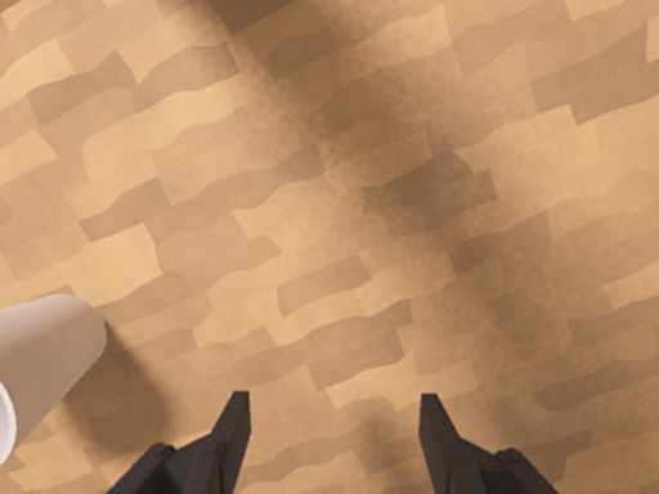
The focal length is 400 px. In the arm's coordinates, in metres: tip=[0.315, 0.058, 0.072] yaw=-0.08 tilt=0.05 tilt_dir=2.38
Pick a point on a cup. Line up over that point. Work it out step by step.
Cup: at (43, 359)
Where the gripper would land: (342, 313)
Gap right in the image ≈ -0.152 m
Gap up in the image ≈ -0.005 m
Image right, in the arm's axes = (cos(yaw), sin(yaw)) = (cos(-0.08), sin(-0.08)) = (0.997, -0.080)
Image up, in the arm's axes = (-sin(yaw), cos(yaw)) = (0.080, 0.997)
Move = gap right × image right + gap up × image up = -0.152 × (0.997, -0.080) + (-0.005) × (0.080, 0.997) = (-0.152, 0.007) m
Target = tip + move = (0.315, 0.058) + (-0.152, 0.007) = (0.163, 0.065) m
Distance to move = √((-0.152)² + 0.007²) = 0.152 m
Lined up before the move (within 0.02 m)? 0.152 ≥ 0.02, so no
